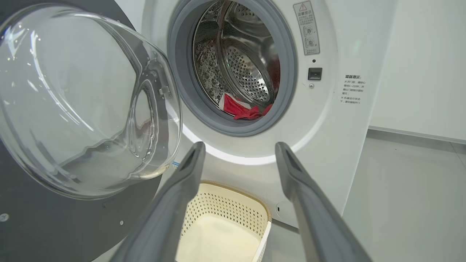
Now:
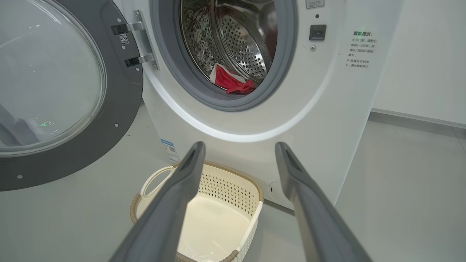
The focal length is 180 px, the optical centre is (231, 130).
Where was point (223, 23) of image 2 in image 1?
[228, 53]
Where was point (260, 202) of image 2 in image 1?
[268, 222]
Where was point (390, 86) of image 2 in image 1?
[387, 105]
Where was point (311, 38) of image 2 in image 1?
[309, 78]
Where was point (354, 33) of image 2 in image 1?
[346, 76]
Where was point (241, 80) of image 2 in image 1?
[247, 107]
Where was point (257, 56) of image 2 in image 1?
[260, 81]
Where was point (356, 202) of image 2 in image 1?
[361, 220]
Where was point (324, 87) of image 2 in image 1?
[323, 118]
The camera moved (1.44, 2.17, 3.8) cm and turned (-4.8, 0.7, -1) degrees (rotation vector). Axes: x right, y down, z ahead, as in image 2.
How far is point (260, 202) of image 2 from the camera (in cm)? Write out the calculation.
In image 1: (268, 222)
Lens distortion: small
Corrected for the turn = (268, 222) rotated by (4.8, -0.7, 1) degrees = (263, 204)
Parallax in x = 263 - 260 = 3 px, too small to triangulate
Depth by eye ≈ 35.9 cm
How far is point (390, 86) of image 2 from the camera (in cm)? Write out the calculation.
In image 1: (387, 105)
Lens distortion: too large to triangulate
Depth by eye ≈ 67.9 cm
